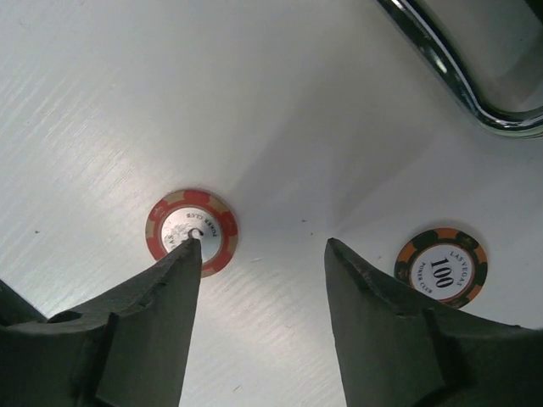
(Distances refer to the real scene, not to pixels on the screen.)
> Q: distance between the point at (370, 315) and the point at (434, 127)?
3.6 inches
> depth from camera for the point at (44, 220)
6.3 inches
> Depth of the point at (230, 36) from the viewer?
5.5 inches
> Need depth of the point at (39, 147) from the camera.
5.9 inches
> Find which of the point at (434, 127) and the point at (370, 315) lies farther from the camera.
the point at (434, 127)
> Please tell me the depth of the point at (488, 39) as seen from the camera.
5.4 inches
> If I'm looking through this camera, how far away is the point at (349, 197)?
6.1 inches
